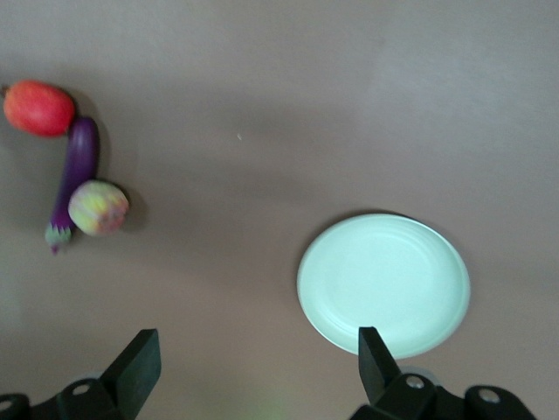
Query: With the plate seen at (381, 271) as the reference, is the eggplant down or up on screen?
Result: Up.
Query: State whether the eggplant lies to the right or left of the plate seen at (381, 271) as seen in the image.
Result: Left.
